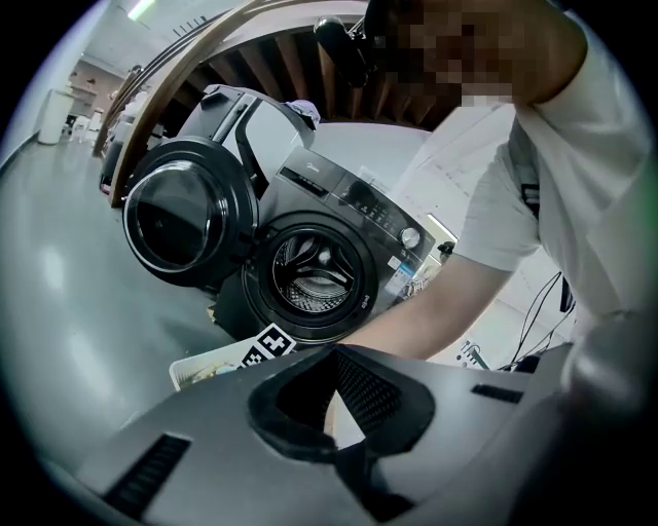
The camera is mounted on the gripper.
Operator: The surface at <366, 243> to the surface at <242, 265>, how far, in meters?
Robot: 0.437 meters
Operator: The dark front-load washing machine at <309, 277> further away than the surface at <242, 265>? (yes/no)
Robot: Yes
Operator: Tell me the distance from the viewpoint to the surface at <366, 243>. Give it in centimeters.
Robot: 48.8 centimeters
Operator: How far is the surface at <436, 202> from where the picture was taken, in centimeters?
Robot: 303.6 centimeters
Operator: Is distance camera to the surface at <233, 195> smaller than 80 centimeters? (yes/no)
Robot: Yes
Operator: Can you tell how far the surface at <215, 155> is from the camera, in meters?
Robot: 0.316 meters
